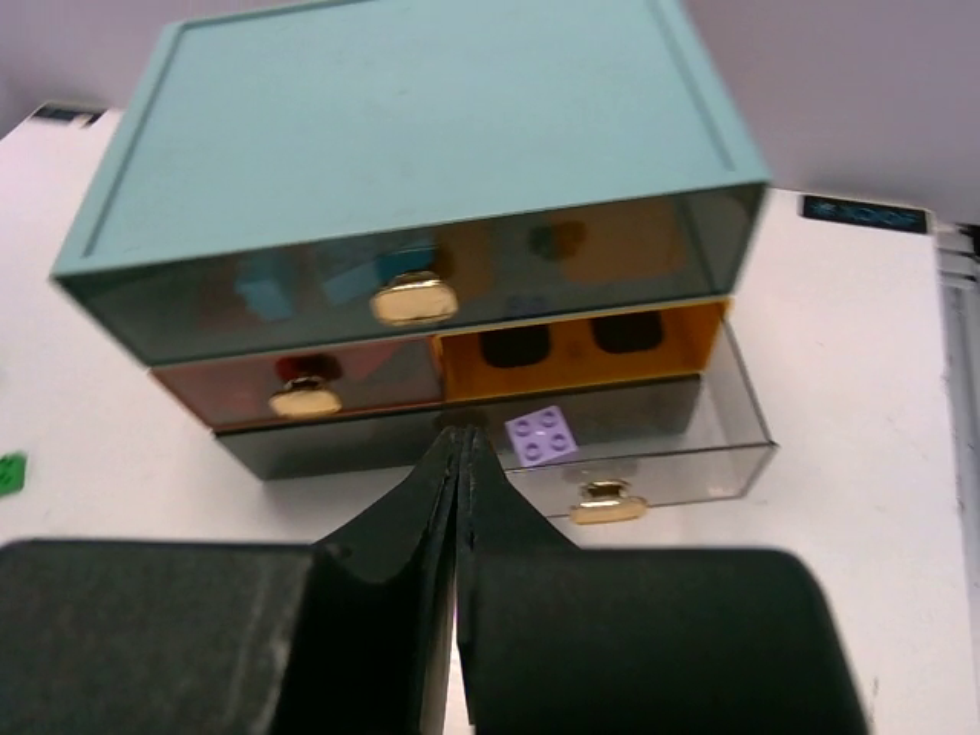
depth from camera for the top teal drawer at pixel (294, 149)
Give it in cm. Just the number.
30.9
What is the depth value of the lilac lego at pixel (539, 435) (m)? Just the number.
0.345
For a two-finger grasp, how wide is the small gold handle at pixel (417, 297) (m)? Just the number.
0.027
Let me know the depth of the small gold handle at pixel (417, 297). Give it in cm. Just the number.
28.6
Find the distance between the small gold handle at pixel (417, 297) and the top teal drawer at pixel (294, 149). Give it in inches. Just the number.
4.2
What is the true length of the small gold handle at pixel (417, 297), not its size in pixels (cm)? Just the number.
3.9
